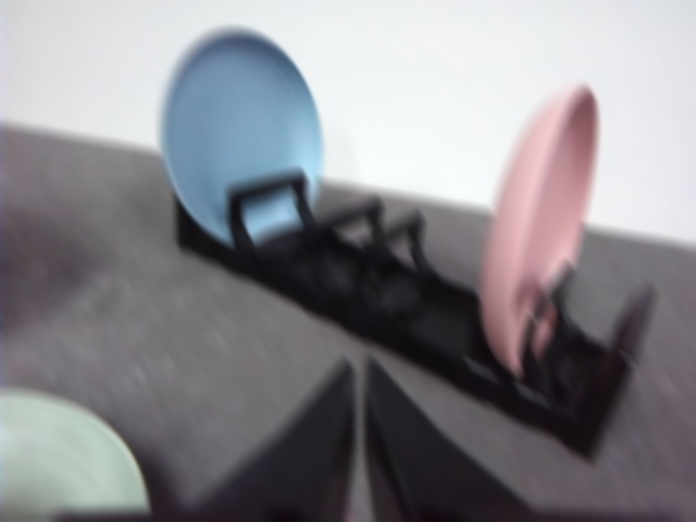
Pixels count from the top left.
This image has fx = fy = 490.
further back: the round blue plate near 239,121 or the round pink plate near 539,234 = round blue plate
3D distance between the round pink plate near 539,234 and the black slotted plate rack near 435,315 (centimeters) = 11
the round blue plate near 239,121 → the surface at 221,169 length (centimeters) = 5
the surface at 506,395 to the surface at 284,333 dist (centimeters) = 17
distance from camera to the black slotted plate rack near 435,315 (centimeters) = 43
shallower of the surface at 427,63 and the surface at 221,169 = surface at 221,169
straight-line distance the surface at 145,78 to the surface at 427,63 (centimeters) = 42
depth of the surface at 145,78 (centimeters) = 74
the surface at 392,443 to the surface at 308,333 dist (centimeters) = 32
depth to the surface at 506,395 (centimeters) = 33
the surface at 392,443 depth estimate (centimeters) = 8
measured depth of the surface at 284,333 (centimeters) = 39
